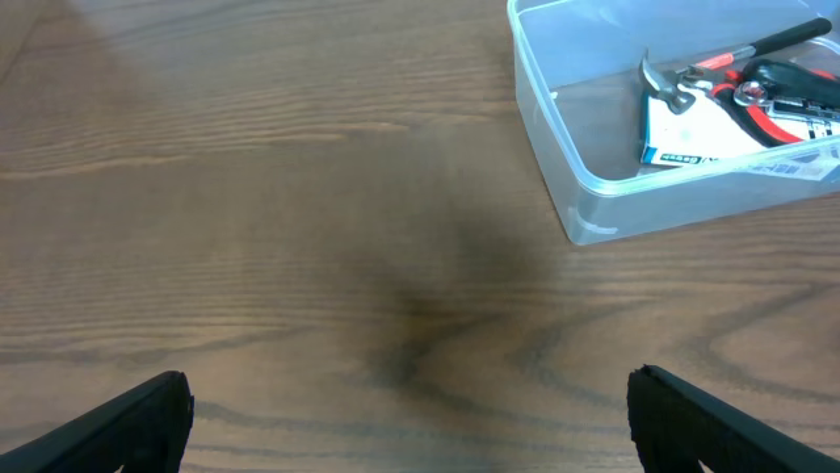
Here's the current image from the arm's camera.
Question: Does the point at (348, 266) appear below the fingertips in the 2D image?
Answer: No.

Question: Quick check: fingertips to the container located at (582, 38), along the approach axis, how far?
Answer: I'd say 12.6 inches.

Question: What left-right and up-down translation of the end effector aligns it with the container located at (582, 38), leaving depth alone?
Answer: 5.2 inches right and 2.6 inches up, then it's aligned.

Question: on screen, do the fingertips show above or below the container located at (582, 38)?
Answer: The fingertips appear below the container located at (582, 38) in the shot.

